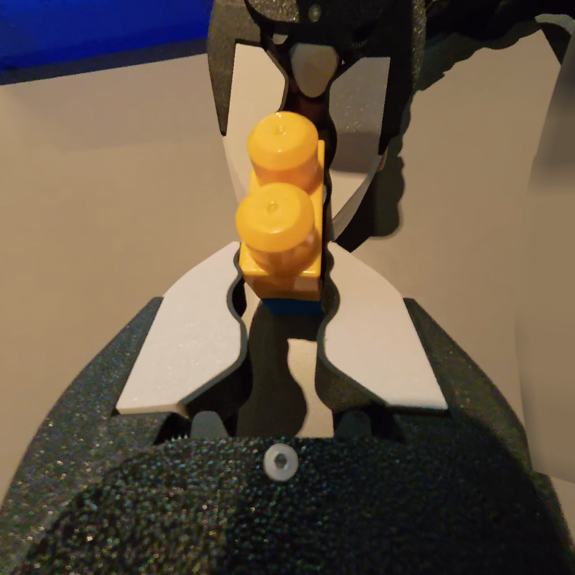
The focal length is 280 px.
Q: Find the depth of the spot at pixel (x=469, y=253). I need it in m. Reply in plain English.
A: The camera sees the spot at pixel (x=469, y=253) at a depth of 0.174m.
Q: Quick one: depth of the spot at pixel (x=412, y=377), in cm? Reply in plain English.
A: From where the picture was taken, the spot at pixel (x=412, y=377) is about 7.1cm away.
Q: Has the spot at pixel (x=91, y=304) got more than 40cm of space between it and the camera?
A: No
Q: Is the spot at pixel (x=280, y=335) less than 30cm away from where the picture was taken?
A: Yes
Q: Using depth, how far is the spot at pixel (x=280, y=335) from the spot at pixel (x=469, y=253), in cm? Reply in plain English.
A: Between the spot at pixel (x=280, y=335) and the spot at pixel (x=469, y=253), the distance is 12.7cm.
